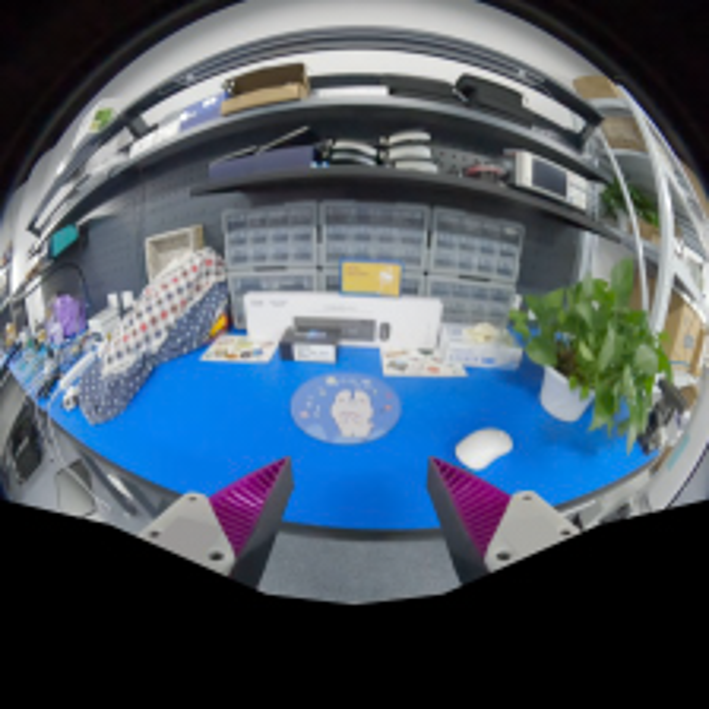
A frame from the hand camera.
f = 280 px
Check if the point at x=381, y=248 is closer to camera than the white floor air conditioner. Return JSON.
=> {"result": null}
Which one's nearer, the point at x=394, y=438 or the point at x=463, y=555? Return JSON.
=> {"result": "point at x=463, y=555"}
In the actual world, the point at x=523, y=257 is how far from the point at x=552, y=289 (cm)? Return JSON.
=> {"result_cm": 18.7}
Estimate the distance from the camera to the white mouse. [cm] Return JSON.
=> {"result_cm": 39.7}
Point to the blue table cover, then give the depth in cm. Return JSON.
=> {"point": [223, 413], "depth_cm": 50.3}
